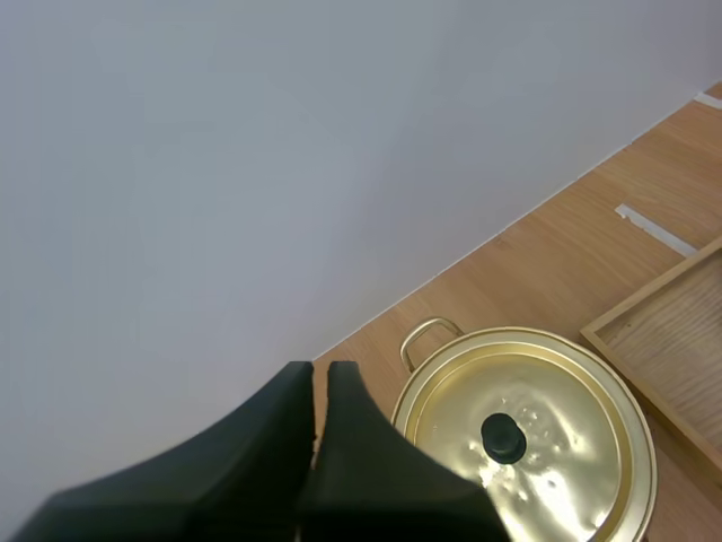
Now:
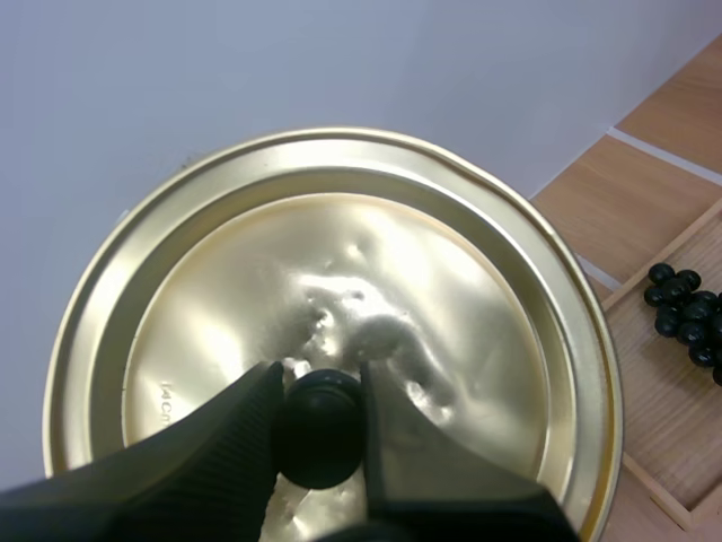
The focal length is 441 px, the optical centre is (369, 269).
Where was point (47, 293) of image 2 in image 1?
[89, 154]
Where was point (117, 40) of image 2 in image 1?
out of view
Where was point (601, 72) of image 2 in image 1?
[696, 19]
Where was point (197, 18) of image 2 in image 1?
out of view
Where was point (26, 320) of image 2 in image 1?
[67, 180]
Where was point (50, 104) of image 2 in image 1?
out of view
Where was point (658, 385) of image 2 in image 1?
out of view
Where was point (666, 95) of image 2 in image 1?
out of view
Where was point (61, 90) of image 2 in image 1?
out of view
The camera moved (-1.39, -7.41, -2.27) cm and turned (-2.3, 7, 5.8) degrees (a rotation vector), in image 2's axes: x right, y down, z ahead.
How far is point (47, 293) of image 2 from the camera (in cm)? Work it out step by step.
Match in image 1: (89, 154)
Lens distortion: small
Corrected for the turn = (89, 154) rotated by (2.3, -7, -5.8) degrees = (-10, 158)
Shift in y = 158 − 293 = -135 px
Pixels from centre = 158 − 269 = -111 px
Depth = (focal length × move down − pixels from centre × move ahead) ÷ shift = (441 × (-7.41) − (-111) × (-2.27)) ÷ (-135) = (-3267.81 − 251.97) ÷ (-135) = -3519.78 ÷ (-135) = 26.1 cm
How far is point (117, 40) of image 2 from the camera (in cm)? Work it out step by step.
Match in image 1: out of view, so can't triangulate
Depth ≈ 20.4 cm
